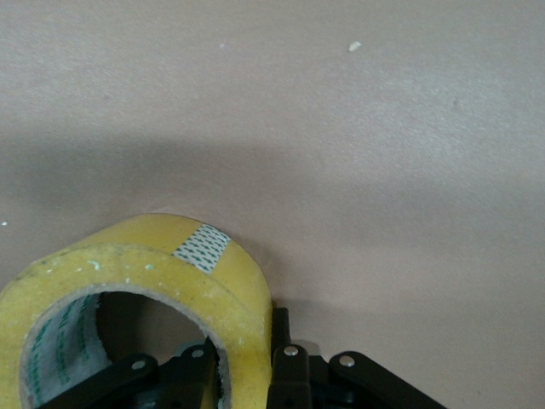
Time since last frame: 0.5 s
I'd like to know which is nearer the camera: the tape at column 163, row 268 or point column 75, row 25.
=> the tape at column 163, row 268
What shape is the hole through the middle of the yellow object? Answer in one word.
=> Round
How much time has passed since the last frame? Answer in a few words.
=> 0.5 s
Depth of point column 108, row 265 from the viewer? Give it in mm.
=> 108 millimetres
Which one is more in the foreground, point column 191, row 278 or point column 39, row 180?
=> point column 191, row 278
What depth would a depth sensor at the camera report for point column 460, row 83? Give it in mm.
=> 136 millimetres
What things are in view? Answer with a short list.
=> Tape roll, black gripper, plain surface
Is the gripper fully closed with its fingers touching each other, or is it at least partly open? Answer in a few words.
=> At least partly open
